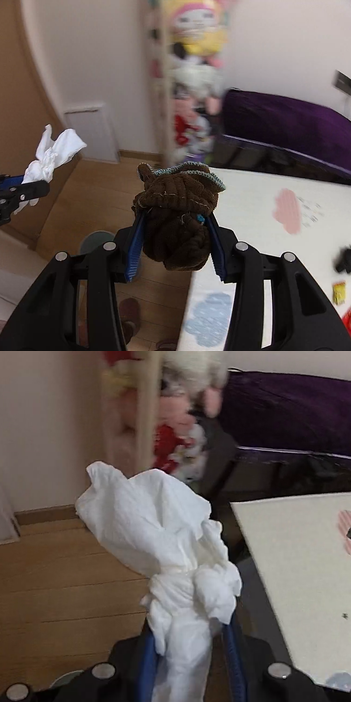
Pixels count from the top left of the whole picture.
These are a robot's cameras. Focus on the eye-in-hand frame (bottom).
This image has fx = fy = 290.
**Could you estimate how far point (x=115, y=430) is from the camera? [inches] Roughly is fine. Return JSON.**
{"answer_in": 24}

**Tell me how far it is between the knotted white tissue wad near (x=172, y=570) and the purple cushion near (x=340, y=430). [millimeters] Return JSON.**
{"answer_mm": 682}

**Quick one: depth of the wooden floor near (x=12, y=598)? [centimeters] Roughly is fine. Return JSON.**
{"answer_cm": 89}

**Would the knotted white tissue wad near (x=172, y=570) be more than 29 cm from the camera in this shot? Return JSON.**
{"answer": false}

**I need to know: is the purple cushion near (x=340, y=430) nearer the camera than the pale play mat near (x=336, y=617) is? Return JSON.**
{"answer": false}

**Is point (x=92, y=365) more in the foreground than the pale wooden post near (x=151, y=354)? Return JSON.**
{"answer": false}

